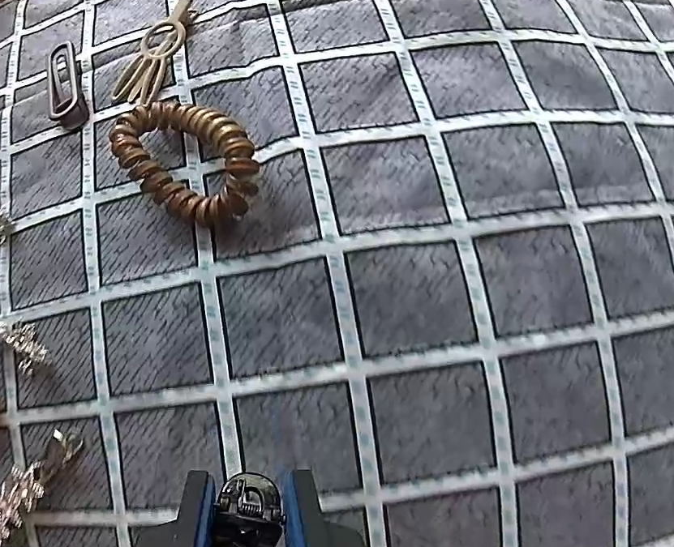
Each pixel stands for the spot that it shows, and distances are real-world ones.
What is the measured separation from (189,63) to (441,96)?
3.86 inches

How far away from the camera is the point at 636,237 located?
0.16m

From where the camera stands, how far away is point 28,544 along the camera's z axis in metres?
0.14

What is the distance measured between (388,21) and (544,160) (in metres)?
0.08

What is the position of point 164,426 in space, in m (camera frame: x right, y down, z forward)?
(-0.056, 0.049, 0.150)

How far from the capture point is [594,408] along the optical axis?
0.14 metres

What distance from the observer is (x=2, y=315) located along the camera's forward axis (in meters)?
0.16

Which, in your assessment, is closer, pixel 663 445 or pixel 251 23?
pixel 663 445

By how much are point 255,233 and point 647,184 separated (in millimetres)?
150

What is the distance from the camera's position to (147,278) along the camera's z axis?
16.3cm

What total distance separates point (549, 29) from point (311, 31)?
0.10m

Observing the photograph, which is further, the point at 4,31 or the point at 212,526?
the point at 4,31

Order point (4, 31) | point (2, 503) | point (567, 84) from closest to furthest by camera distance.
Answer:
1. point (2, 503)
2. point (567, 84)
3. point (4, 31)

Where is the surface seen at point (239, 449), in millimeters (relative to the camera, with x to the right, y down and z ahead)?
(-30, 55, 147)

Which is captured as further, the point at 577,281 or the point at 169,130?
the point at 169,130

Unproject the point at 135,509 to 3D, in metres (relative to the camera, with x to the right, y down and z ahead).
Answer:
(-0.066, 0.078, 0.143)

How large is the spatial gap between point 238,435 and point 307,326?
41 mm

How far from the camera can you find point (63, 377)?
157mm

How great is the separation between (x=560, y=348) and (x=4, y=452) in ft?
0.67

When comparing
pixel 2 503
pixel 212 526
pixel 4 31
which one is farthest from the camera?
pixel 4 31

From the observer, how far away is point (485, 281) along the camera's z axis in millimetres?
158

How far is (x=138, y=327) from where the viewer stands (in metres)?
0.16

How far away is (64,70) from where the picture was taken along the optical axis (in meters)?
0.19
